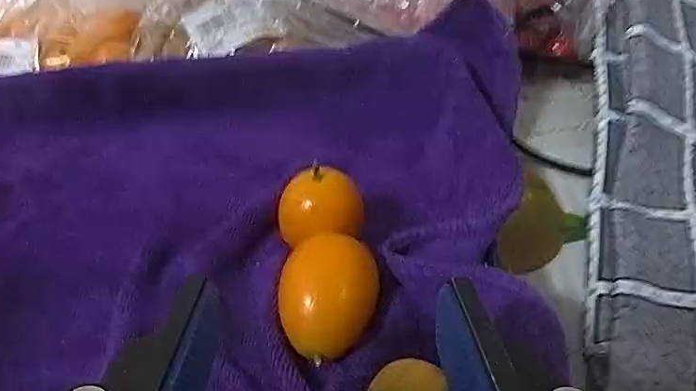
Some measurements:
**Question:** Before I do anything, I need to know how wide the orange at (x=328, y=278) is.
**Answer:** 3.1cm

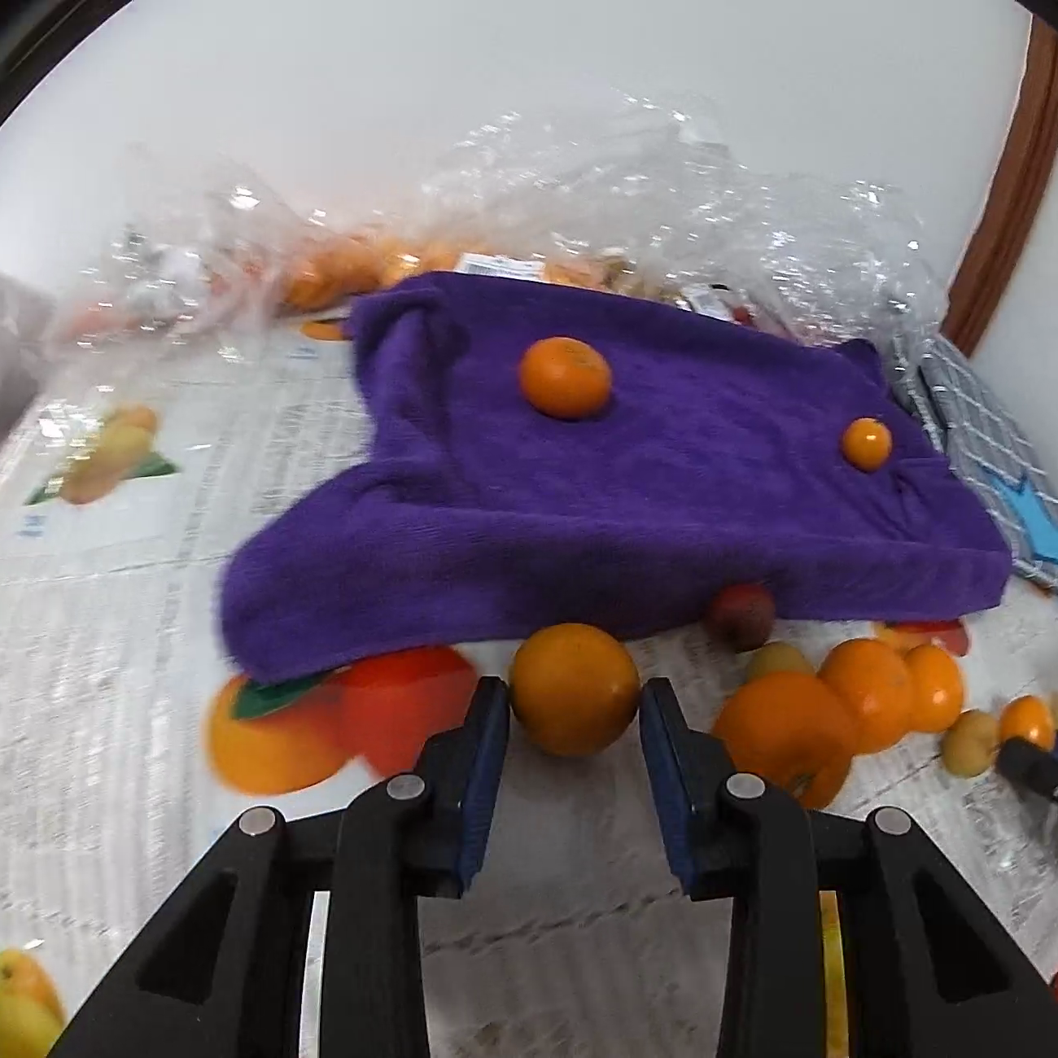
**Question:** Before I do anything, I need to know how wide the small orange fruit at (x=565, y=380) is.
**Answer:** 4.2cm

